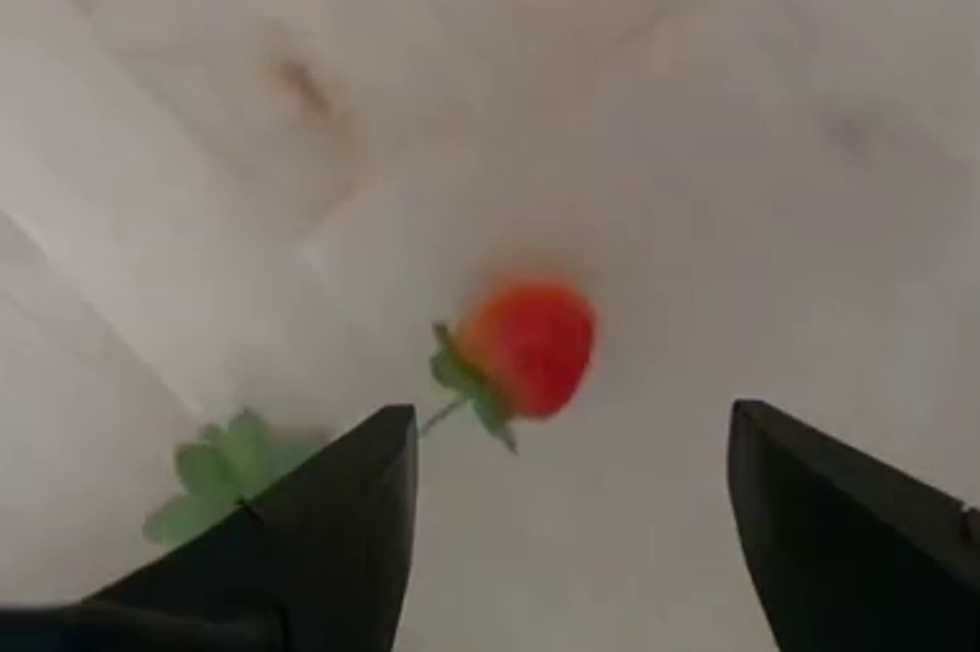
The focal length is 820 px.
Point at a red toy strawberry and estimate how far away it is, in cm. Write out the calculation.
Location: (514, 364)
Endpoints: (437, 352), (583, 370)
Size in the image = √((583 − 437)² + (370 − 352)²) = 147 px
Physical size ≈ 3.0 cm
Depth = focal length × physical size / size in the image = 820 × 3.0 / 147 = 16.7 cm
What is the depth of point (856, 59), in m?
0.131
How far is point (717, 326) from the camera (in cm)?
15.3
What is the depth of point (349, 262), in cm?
16.3
